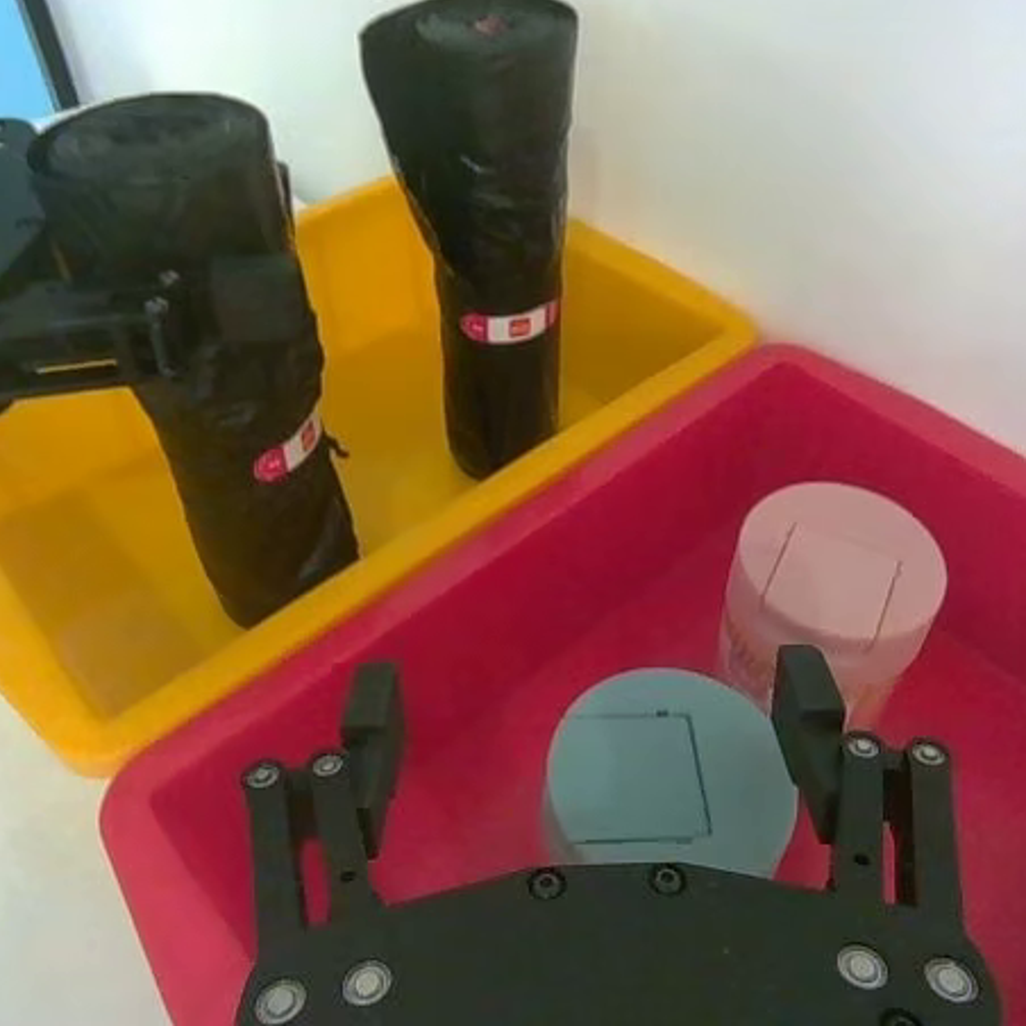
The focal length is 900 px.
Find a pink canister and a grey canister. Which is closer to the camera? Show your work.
Pink canister: pixel (834, 584), depth: about 20.9 cm
Grey canister: pixel (652, 766), depth: about 17.5 cm
Depths: 17.5 < 20.9
Closer: grey canister
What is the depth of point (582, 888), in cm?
10.8
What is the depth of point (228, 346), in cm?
20.3
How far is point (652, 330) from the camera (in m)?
0.331
